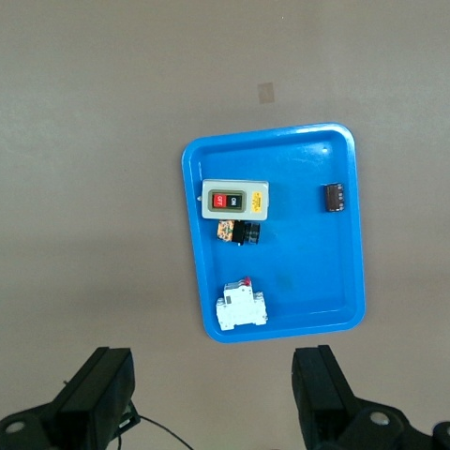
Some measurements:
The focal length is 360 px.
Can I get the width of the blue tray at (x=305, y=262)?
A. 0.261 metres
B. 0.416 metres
A
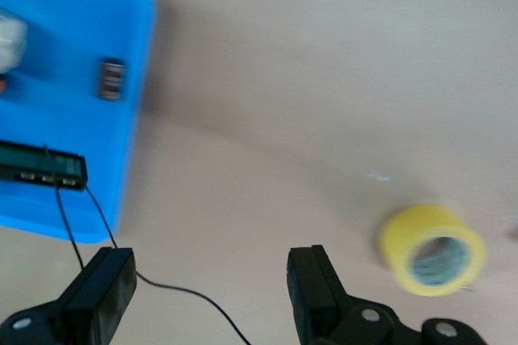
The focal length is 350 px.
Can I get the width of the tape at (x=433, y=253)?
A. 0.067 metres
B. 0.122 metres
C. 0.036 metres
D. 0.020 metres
B
